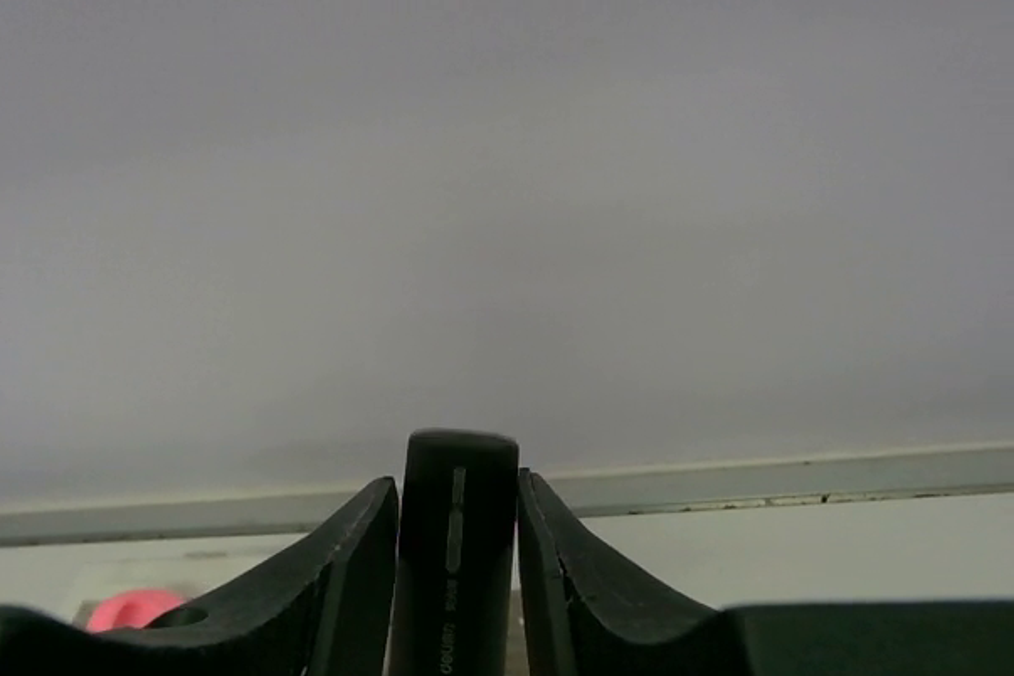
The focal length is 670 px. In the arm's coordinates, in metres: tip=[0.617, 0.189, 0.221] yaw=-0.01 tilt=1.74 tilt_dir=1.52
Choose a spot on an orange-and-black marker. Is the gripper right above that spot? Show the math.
Orange-and-black marker: at (459, 501)
Where the gripper would land: (455, 492)
Gap right in the image ≈ 0.003 m
Gap up in the image ≈ -0.011 m
Image right, in the arm's axes = (cos(yaw), sin(yaw)) = (cos(-0.01), sin(-0.01)) = (1.000, -0.010)
Image up, in the arm's axes = (-sin(yaw), cos(yaw)) = (0.010, 1.000)
Move = gap right * image right + gap up * image up = 0.003 * (1.000, -0.010) + (-0.011) * (0.010, 1.000) = (0.003, -0.011) m
Goal = tip + move = (0.617, 0.189) + (0.003, -0.011) = (0.620, 0.178) m
Distance to move = sqrt(0.003^2 + (-0.011)^2) = 0.011 m
Lined up (within 0.02 m)? 0.011 < 0.02, so yes
